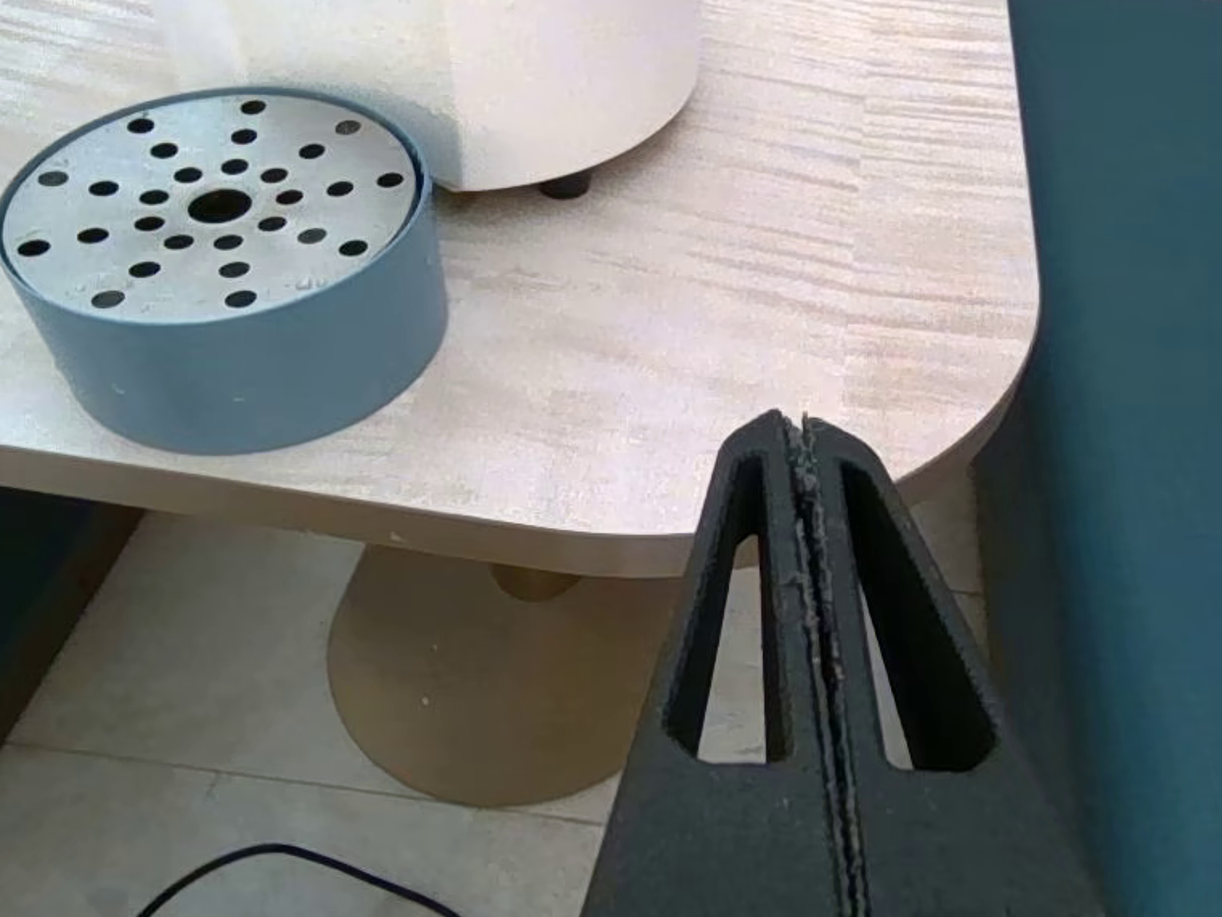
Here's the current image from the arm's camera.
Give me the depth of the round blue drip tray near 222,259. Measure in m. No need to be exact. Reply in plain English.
Measured from the camera, the round blue drip tray near 222,259 is 0.28 m away.

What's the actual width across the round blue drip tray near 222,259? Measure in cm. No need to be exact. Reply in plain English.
The estimated width of the round blue drip tray near 222,259 is 11 cm.

